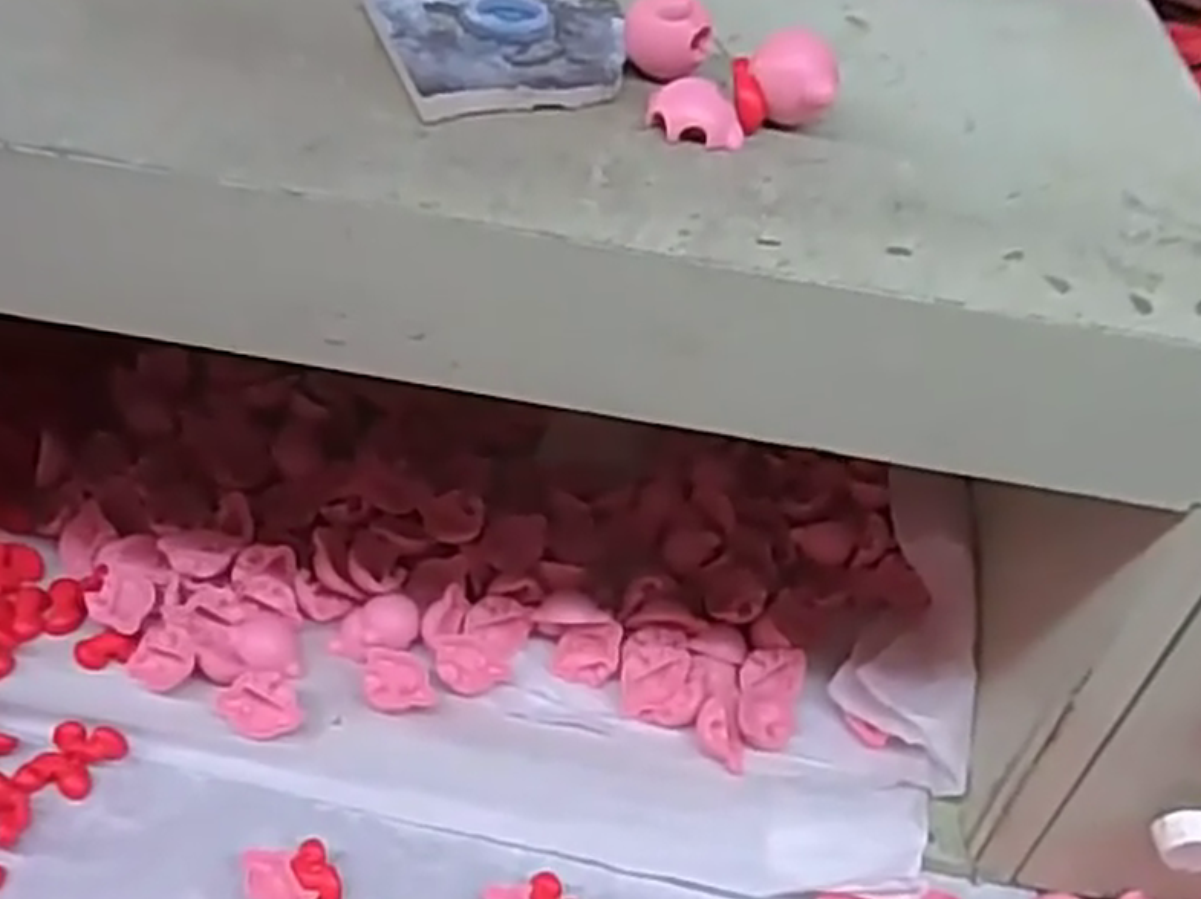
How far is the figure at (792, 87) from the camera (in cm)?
37.6
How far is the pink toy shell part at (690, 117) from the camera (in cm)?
37.3
